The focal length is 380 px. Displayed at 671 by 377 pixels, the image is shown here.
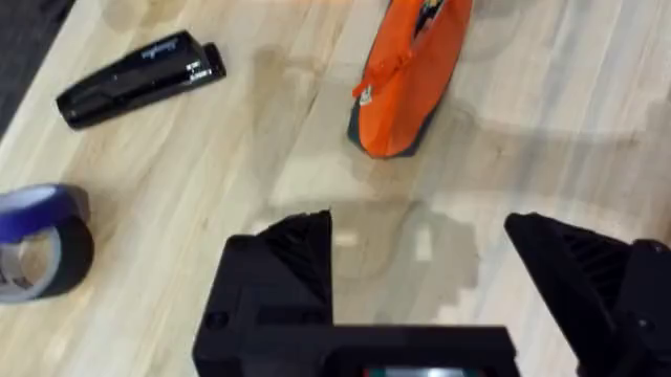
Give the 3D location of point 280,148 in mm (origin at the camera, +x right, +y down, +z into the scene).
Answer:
(-57, -49, 420)

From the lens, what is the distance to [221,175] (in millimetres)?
419

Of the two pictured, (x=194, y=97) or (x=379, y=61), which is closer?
(x=379, y=61)

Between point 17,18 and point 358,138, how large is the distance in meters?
1.68

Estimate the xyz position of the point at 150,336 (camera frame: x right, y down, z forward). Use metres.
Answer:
(-0.190, 0.151, 0.398)

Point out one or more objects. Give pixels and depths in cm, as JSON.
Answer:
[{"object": "bag", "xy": [409, 67], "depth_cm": 32.3}, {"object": "stapler", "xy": [142, 75], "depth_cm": 39.0}]

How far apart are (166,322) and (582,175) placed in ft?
1.52

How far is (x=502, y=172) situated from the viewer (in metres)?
0.41

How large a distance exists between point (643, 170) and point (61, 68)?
2.152ft

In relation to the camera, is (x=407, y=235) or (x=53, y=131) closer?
(x=407, y=235)

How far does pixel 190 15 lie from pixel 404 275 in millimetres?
384

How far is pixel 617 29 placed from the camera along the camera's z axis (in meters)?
0.42

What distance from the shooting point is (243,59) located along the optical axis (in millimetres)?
437

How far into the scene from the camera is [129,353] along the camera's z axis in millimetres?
397

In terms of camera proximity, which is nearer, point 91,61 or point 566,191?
point 566,191

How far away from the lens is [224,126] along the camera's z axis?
0.43m

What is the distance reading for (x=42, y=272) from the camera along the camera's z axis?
41.1cm

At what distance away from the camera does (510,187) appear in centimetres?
40.4
